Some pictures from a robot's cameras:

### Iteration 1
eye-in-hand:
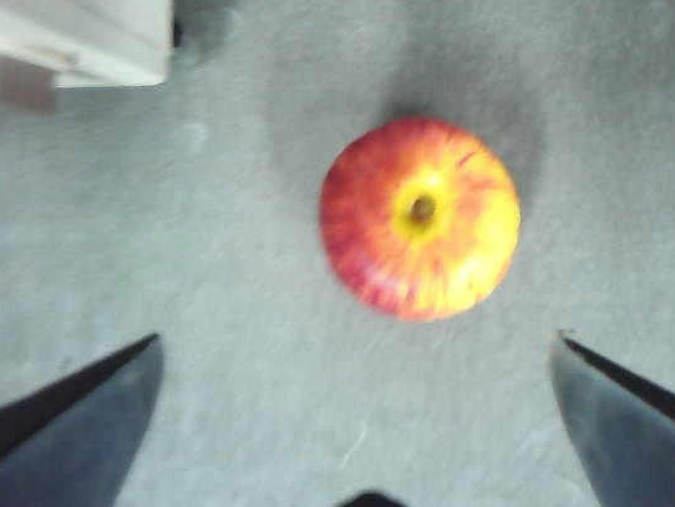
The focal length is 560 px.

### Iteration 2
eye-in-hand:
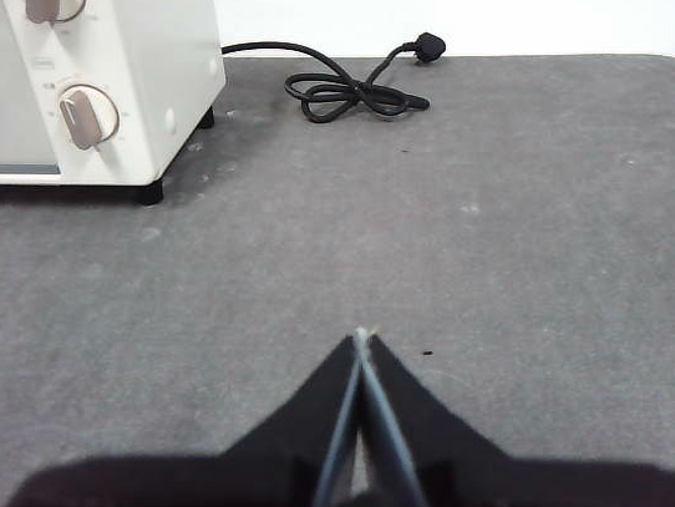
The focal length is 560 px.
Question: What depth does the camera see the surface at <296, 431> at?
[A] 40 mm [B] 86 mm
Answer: B

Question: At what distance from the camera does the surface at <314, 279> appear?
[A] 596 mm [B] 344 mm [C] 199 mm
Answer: B

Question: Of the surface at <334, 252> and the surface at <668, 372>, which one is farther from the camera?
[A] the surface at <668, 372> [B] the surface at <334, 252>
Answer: B

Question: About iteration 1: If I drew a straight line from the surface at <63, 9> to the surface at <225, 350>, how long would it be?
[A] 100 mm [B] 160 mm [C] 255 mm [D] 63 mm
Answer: B

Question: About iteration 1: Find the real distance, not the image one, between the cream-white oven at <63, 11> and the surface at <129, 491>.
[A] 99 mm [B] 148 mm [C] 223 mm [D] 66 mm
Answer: C

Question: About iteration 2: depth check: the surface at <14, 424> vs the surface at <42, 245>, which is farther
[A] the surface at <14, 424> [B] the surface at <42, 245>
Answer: B

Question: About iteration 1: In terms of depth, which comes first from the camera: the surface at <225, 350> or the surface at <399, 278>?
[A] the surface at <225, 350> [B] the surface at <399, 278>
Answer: B

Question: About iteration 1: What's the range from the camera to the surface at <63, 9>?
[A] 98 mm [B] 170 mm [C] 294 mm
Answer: B

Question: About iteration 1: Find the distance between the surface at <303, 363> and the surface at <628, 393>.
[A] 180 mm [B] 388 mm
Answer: A

